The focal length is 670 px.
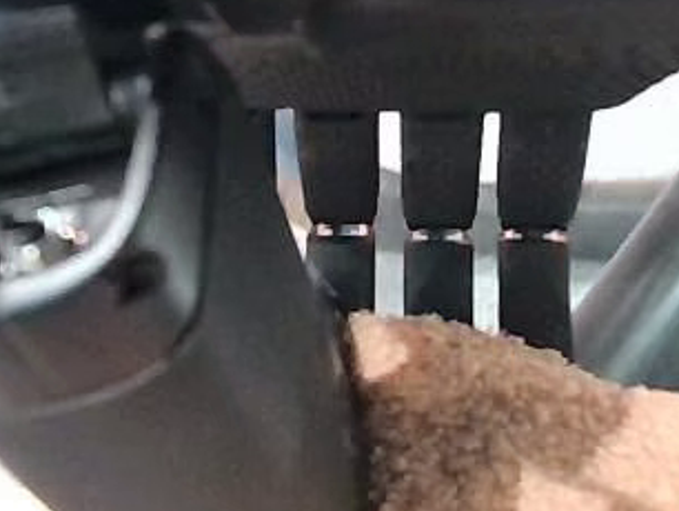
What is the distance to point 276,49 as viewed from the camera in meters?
0.074

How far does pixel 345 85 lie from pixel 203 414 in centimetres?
4.3

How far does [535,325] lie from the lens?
13.7 centimetres

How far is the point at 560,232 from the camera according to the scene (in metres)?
0.138

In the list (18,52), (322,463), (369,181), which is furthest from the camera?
(369,181)

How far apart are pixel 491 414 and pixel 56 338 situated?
5.7 centimetres

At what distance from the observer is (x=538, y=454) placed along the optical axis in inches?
3.43

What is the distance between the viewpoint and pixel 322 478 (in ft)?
0.267

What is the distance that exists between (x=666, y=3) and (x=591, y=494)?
0.197 ft

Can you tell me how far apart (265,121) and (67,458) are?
0.053 meters

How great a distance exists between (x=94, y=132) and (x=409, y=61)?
0.033 meters

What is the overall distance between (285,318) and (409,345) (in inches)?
0.99

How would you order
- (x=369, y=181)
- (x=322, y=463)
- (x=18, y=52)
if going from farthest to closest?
(x=369, y=181) → (x=322, y=463) → (x=18, y=52)

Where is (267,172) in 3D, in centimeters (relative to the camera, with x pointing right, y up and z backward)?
(-0.8, 0.9, -7.2)

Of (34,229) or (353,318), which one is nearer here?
(34,229)

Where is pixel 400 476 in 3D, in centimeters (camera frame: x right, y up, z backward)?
(0.8, -3.0, -9.0)

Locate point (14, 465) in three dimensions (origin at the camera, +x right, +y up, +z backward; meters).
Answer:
(-0.032, -0.021, -0.068)

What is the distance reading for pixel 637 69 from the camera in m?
0.068

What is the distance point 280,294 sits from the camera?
74 millimetres

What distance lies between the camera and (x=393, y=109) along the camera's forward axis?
0.299 ft

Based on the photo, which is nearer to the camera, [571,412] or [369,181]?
[571,412]

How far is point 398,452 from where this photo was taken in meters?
0.090
